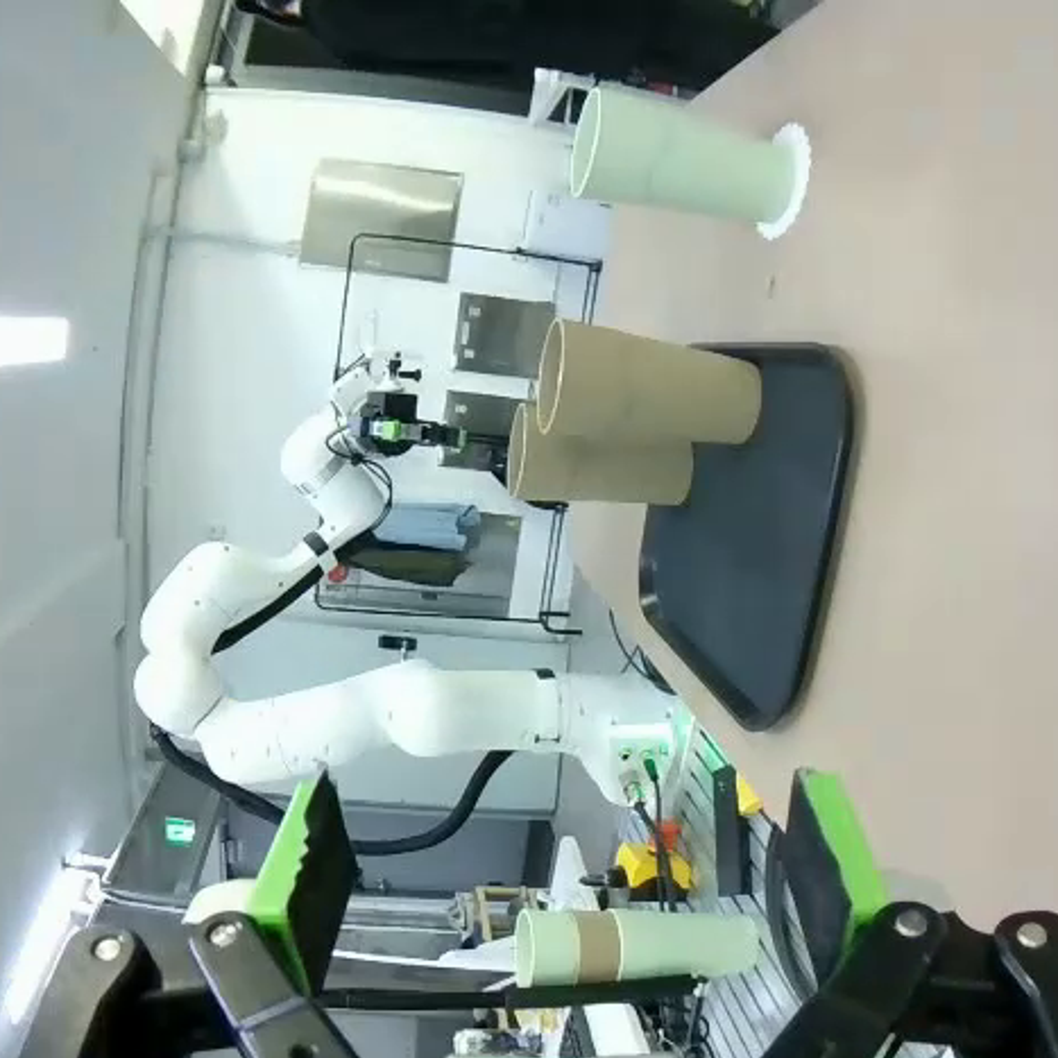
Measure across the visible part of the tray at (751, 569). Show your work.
True size ≈ 26.1 cm
Edges: (710, 690), (781, 343)
Apparent size = √((781 − 710)² + (690 − 343)²) = 354 px
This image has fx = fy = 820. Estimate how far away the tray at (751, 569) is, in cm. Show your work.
Depth = focal length × true size ÷ apparent size = 820 × 26.1 ÷ 354 = 60.5 cm
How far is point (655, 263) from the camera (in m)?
0.887
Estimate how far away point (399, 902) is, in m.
4.864
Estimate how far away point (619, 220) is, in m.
1.073
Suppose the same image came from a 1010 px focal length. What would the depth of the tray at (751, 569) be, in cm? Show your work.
Depth = focal length × true size ÷ apparent size = 1010 × 26.1 ÷ 354 = 74.5 cm
